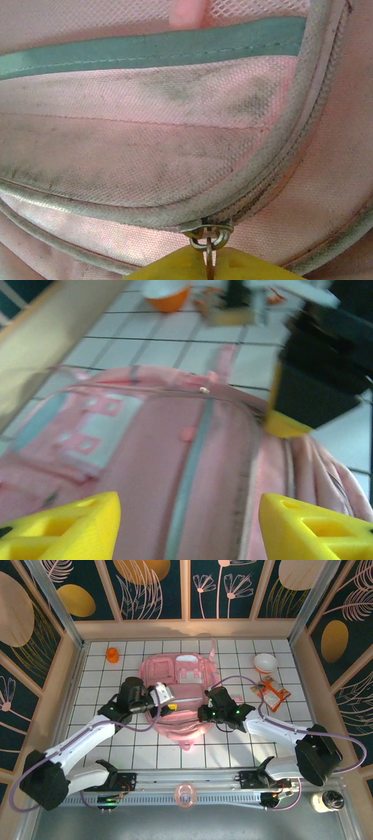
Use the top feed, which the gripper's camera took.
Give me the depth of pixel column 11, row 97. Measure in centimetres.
It's 14.5 centimetres away.
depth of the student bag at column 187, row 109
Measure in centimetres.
It's about 9.3 centimetres away.
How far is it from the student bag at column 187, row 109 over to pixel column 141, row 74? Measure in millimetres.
Around 21 millimetres, point to point.
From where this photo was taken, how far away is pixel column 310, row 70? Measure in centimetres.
I'd estimate 7.8 centimetres.
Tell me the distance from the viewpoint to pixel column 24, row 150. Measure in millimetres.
Looks like 123 millimetres.
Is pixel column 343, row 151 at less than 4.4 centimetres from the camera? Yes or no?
No.
